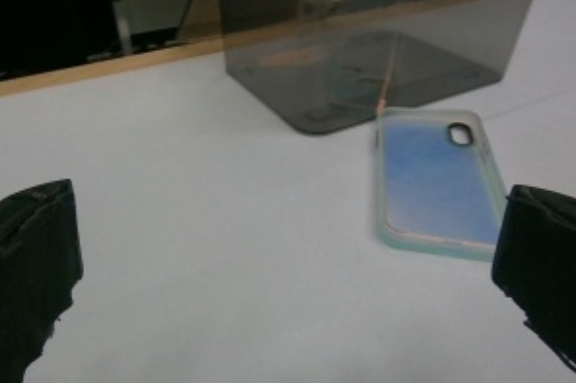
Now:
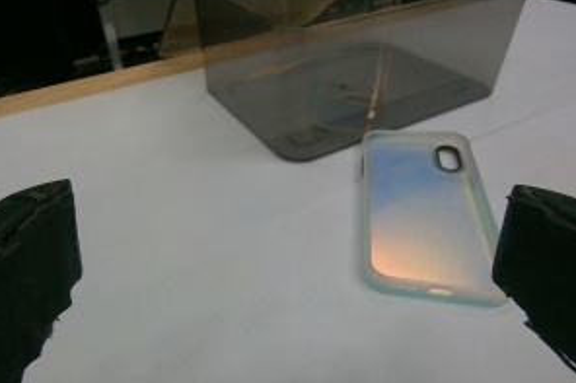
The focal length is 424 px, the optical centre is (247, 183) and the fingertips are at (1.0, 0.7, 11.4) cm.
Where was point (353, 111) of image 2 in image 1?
[368, 92]
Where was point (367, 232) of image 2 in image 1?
[382, 195]
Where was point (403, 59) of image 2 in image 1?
[416, 47]
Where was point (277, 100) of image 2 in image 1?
[295, 79]
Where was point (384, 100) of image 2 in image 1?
[397, 83]
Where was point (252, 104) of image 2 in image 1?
[270, 83]
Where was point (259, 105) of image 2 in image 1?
[279, 83]
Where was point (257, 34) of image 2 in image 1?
[279, 21]
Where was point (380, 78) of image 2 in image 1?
[393, 64]
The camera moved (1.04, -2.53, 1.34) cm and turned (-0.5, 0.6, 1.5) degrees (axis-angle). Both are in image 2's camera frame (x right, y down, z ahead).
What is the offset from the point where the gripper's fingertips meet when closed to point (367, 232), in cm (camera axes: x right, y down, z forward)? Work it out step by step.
In image 1: (382, 195)
Lens distortion: small
Without the rotation = (382, 195) rotated by (0.5, -0.6, -1.5) degrees = (377, 188)
Parallax in y = 188 - 232 = -44 px
Pixels from centre = 188 - 183 = 5 px
Depth = (focal length * move down - pixels from centre * move ahead) / parallax = (424 * (-2.53) - 5 * 1.34) / (-44) = (-1072.72 - 6.7) / (-44) = -1079.42 / (-44) = 24.5 cm
Right of the camera = (x - centre x) * depth / focal length = (367 - 247) * 24.5 / 424 = 6.9 cm
Down from the camera = (y - centre y) * depth / focal length = (232 - 183) * 24.5 / 424 = 2.8 cm
Offset = (right, down, depth) - fingertips = (6.9, 2.8, 24.5) - (1.0, 0.7, 11.4) = (5.9, 2.1, 13.1) cm
Would closing now pinch that exact spot? no
